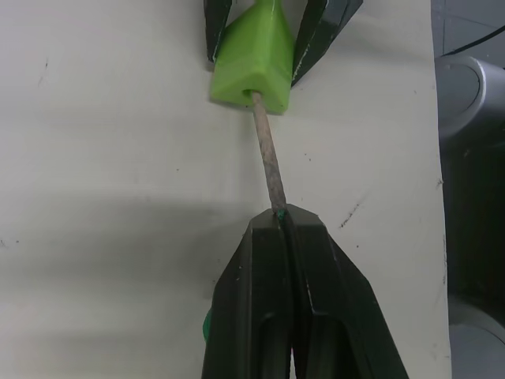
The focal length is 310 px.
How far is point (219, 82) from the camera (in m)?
0.117
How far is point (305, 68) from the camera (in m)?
0.121
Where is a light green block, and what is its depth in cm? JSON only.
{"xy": [255, 55], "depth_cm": 10.7}
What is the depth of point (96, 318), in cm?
10.5
